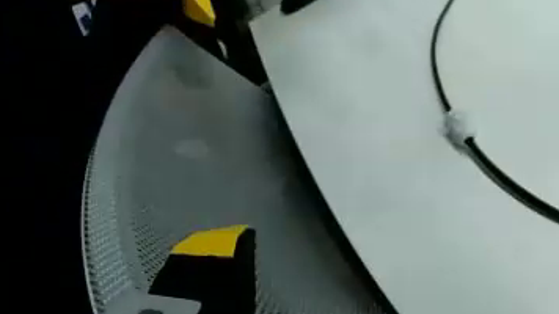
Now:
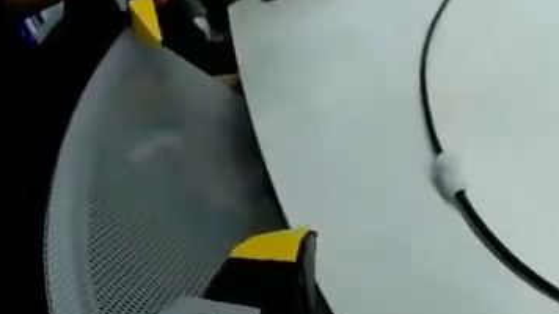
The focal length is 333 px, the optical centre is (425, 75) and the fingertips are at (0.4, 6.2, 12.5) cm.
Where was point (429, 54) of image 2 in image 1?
[438, 44]
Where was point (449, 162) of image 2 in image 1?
[459, 116]
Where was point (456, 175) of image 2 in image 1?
[465, 125]
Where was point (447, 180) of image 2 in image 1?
[457, 130]
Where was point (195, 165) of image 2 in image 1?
[230, 160]
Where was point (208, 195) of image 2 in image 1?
[245, 187]
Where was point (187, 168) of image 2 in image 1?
[223, 162]
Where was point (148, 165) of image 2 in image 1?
[185, 158]
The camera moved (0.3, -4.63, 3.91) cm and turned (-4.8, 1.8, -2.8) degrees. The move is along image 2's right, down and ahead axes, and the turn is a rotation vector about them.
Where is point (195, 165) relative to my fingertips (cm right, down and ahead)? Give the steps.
In image 1: (230, 160)
Lens distortion: too large to triangulate
Depth ≈ 25.4 cm
Right of the camera ≈ -22.0 cm
Down from the camera ≈ 8.6 cm
Offset = (right, down, depth) − fingertips = (-22.0, 8.6, 25.4) − (0.4, 6.2, 12.5) = (-22.4, 2.4, 12.9) cm
Between the fingers? no
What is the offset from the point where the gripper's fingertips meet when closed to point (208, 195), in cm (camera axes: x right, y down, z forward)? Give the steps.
In image 1: (245, 187)
Lens distortion: too large to triangulate
Depth ≈ 24.1 cm
Right of the camera ≈ -19.8 cm
Down from the camera ≈ 10.9 cm
Offset = (right, down, depth) − fingertips = (-19.8, 10.9, 24.1) − (0.4, 6.2, 12.5) = (-20.2, 4.7, 11.6) cm
Between the fingers? no
